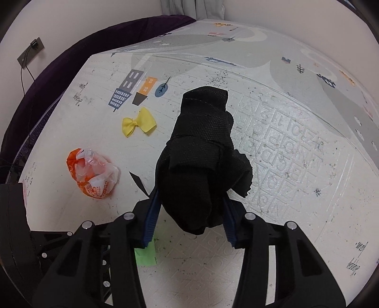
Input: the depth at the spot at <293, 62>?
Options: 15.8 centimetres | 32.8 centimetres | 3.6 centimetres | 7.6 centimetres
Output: 32.8 centimetres
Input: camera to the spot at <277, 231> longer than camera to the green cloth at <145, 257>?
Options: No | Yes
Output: No
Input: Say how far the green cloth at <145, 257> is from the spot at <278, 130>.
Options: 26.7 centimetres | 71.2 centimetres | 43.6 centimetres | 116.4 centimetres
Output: 26.7 centimetres
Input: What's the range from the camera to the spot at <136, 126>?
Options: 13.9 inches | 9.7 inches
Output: 9.7 inches
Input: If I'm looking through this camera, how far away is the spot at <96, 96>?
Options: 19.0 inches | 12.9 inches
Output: 12.9 inches
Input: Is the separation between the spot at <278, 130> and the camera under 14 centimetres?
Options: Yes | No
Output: No
